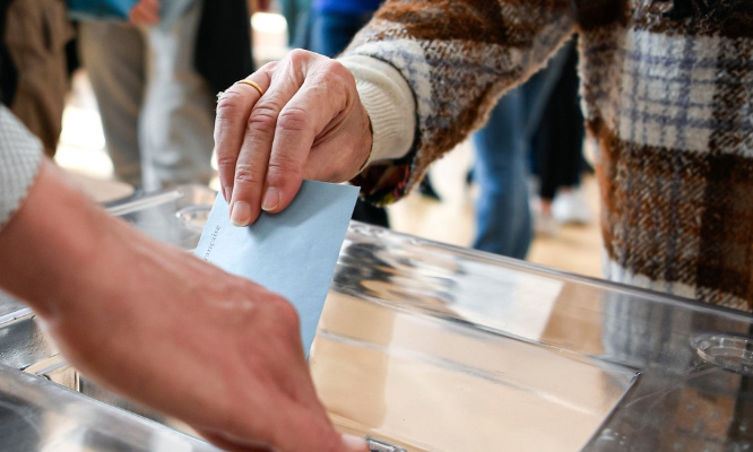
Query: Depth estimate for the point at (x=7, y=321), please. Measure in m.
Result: 0.625 m
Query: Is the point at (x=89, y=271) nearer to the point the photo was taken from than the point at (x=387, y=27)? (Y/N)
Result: Y
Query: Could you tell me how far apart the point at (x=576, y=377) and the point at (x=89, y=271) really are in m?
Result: 0.292 m
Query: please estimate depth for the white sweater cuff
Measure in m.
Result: 0.714 m
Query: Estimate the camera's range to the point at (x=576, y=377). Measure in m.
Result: 0.618 m
